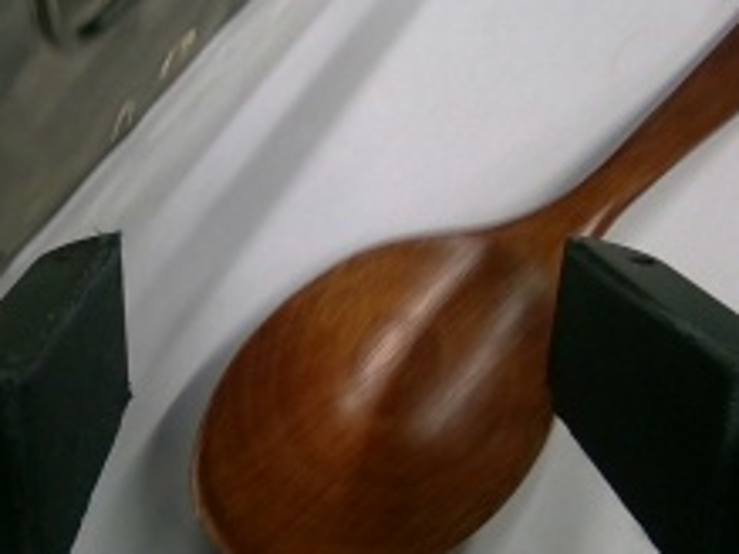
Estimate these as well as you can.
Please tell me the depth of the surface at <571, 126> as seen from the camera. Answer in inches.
About 6.0 inches
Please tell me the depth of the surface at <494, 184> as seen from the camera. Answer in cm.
About 14.2 centimetres
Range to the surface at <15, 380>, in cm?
About 5.8 centimetres
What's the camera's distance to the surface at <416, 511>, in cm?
About 9.0 centimetres
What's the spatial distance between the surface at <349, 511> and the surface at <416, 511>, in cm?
About 0.9 centimetres
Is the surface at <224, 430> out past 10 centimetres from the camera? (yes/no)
No
